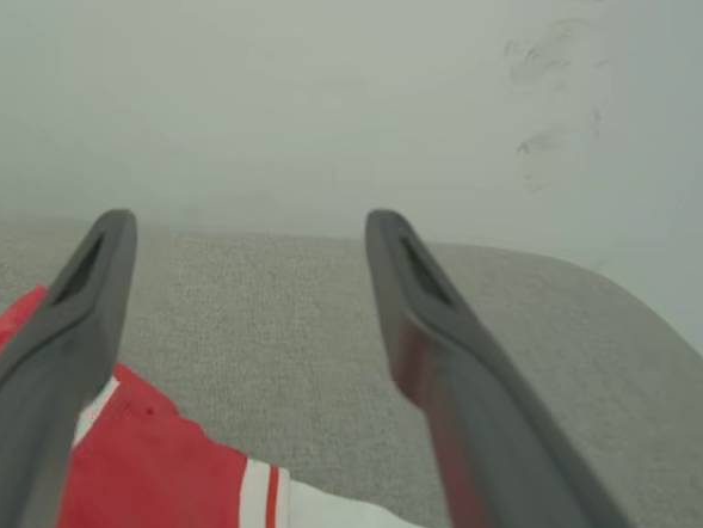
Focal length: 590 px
Q1. Let me know the depth of the surface at (42, 191). (Unit: meters)
A1. About 0.549 metres

Q2. Let me know the depth of the surface at (219, 208). (Unit: meters)
A2. About 0.595 metres

Q3. Let me know the depth of the surface at (659, 499). (Unit: meters)
A3. About 0.284 metres

Q4. Let me know the depth of the surface at (235, 480). (Unit: meters)
A4. About 0.226 metres

Q5. Let me know the depth of the surface at (98, 256). (Unit: meters)
A5. About 0.088 metres

